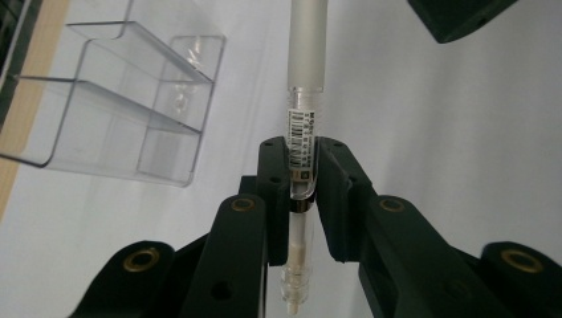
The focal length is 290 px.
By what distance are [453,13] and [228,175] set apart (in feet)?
0.537

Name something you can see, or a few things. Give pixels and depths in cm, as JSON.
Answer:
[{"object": "frosted grey cap", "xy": [306, 48], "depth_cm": 9.0}]

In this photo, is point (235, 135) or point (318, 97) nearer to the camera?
point (318, 97)

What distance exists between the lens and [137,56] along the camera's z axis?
15.9 centimetres

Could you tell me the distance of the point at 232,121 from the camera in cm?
21.7

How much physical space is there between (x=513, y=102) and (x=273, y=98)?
0.473ft

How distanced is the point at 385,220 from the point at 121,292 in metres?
0.057

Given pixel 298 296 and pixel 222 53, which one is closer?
pixel 298 296

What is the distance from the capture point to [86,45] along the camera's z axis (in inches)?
5.17

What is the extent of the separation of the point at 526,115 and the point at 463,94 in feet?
0.108

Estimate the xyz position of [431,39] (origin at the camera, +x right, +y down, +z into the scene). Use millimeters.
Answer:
(94, -75, 179)

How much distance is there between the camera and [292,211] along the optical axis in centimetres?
10.8

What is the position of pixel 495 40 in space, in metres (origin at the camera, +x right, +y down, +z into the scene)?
(0.125, -0.070, 0.167)

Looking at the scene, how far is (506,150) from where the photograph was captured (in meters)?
0.155

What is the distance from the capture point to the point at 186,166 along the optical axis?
0.213m

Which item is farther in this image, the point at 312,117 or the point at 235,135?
the point at 235,135

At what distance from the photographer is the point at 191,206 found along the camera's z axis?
8.51 inches

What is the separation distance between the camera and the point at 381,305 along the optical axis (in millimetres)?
69
